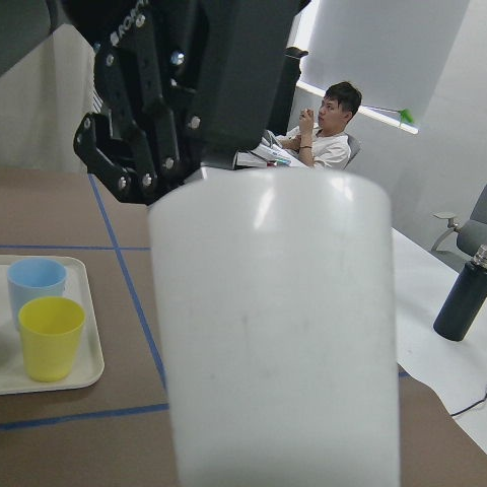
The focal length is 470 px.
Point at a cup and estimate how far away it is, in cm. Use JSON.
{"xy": [279, 336], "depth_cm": 12.0}
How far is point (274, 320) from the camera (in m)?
0.121
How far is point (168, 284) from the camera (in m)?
0.136
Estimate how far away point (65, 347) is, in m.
0.550
